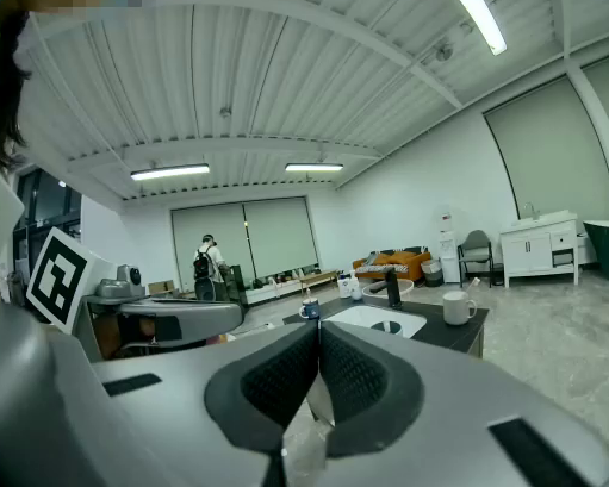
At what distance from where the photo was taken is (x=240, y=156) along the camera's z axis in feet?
9.939

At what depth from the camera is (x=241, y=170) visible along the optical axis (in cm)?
359.1

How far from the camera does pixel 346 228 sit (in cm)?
547.2

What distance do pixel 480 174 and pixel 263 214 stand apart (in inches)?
187.56

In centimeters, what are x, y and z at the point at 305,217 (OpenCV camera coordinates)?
(3.1, -76.0, 520.0)

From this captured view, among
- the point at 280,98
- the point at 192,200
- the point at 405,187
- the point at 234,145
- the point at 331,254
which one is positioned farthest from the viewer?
the point at 331,254

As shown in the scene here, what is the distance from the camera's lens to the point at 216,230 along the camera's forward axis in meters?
4.267

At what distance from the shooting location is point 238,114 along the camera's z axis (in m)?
1.972

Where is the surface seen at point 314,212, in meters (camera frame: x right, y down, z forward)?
(0.271, -0.894, 5.144)

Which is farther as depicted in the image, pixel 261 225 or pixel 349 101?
pixel 261 225

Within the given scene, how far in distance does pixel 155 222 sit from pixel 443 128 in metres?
6.305

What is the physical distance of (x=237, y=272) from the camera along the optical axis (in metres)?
3.891

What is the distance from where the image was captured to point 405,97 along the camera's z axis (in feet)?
6.302

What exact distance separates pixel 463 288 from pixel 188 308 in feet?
10.741

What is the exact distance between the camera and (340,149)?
3158 mm

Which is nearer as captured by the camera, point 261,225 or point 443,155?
point 443,155

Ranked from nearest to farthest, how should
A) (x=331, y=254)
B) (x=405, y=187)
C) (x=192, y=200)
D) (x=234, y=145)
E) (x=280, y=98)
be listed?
(x=280, y=98) → (x=234, y=145) → (x=405, y=187) → (x=192, y=200) → (x=331, y=254)

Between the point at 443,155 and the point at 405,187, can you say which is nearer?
the point at 443,155

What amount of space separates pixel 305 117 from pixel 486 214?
3.206 metres

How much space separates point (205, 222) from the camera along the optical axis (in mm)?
4186

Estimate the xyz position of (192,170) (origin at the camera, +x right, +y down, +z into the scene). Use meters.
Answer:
(-1.733, -1.087, 2.431)

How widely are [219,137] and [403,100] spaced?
2828 millimetres

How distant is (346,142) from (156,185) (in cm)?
400.9
